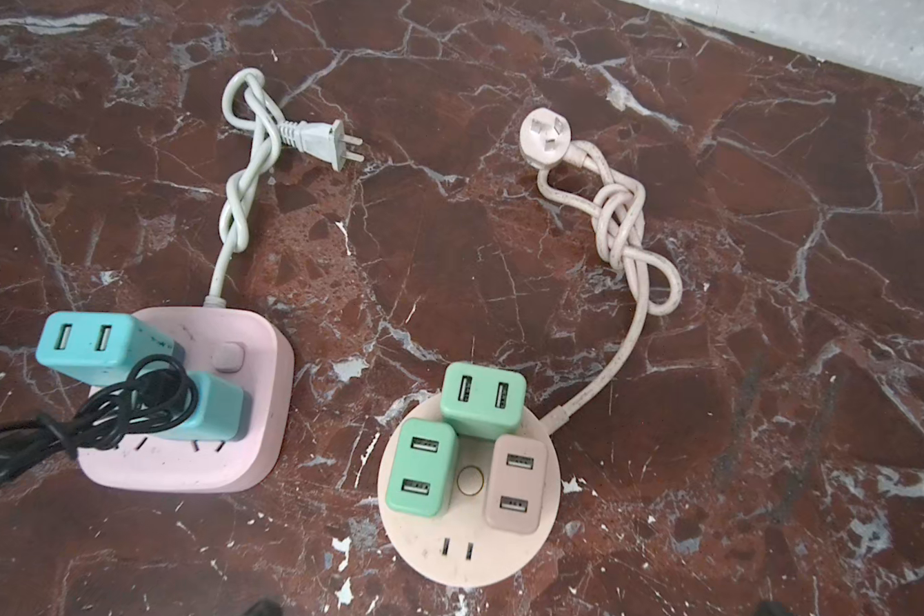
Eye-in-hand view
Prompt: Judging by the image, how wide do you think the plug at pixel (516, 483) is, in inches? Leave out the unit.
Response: 1

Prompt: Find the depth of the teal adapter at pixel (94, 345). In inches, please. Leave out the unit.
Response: 8

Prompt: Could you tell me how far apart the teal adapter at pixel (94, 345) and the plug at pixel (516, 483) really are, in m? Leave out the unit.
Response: 0.20

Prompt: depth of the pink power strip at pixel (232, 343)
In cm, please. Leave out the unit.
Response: 27

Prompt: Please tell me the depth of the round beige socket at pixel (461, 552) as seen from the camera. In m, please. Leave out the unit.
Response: 0.25

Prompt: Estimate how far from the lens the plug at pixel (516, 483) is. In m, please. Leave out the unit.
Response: 0.21

